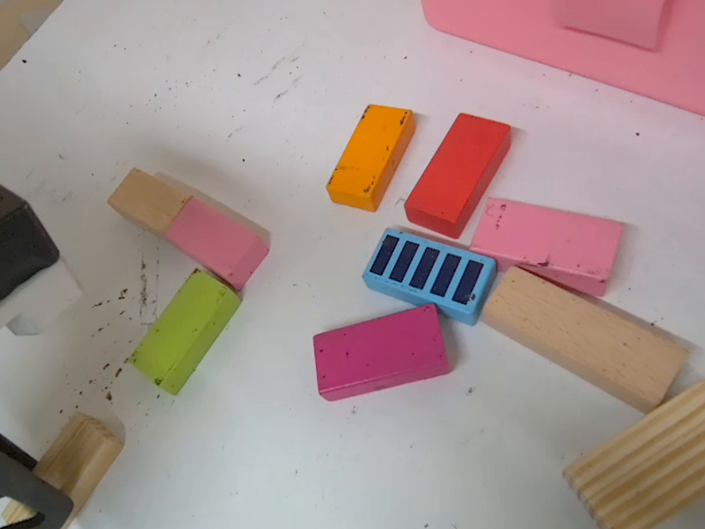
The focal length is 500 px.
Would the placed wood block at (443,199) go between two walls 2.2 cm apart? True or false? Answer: False
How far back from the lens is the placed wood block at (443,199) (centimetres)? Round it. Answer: 25
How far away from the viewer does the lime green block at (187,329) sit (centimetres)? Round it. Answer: 27
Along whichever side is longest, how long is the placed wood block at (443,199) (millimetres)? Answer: 65
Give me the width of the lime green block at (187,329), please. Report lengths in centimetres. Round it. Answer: 3
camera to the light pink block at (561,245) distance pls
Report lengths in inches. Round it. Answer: 9
